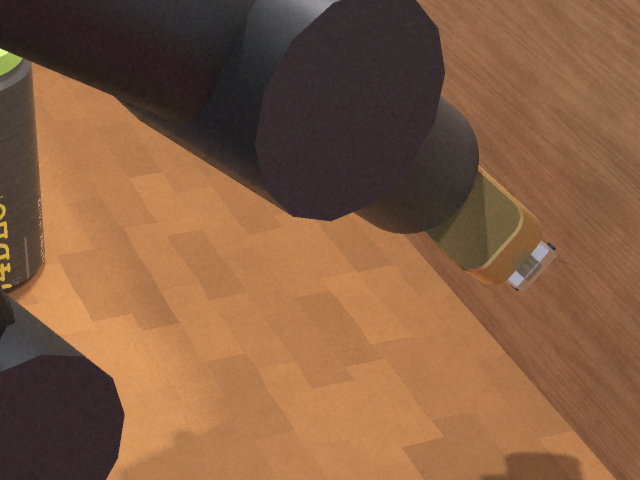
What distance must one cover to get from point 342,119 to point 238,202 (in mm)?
547

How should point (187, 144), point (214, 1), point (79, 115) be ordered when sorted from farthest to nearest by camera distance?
1. point (79, 115)
2. point (187, 144)
3. point (214, 1)

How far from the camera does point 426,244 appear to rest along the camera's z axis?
1.17 metres

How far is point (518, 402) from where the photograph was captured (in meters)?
1.05

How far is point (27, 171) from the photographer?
111.3cm

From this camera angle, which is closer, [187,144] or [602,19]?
[187,144]

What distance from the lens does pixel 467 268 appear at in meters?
0.83

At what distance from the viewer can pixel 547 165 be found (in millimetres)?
1001

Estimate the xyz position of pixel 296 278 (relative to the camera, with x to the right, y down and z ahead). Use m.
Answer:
(-0.014, 0.023, 1.158)

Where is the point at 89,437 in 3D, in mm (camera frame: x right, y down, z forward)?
(-90, 77, 753)

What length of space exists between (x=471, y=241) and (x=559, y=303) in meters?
0.20

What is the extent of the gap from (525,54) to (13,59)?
0.29 meters

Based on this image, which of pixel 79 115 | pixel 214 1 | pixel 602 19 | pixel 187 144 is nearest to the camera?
pixel 214 1

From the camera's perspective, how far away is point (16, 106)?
3.565ft

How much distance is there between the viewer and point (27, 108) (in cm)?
109.9

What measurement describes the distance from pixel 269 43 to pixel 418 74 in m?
0.07

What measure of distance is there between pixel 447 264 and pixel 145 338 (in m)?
0.19

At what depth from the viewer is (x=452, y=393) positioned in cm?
105.8

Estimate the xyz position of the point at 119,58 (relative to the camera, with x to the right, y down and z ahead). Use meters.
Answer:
(-0.069, -0.062, 0.662)

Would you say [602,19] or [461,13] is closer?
[602,19]

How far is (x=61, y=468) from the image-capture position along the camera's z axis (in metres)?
0.75

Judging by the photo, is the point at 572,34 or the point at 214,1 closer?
the point at 214,1

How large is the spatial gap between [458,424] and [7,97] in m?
0.31
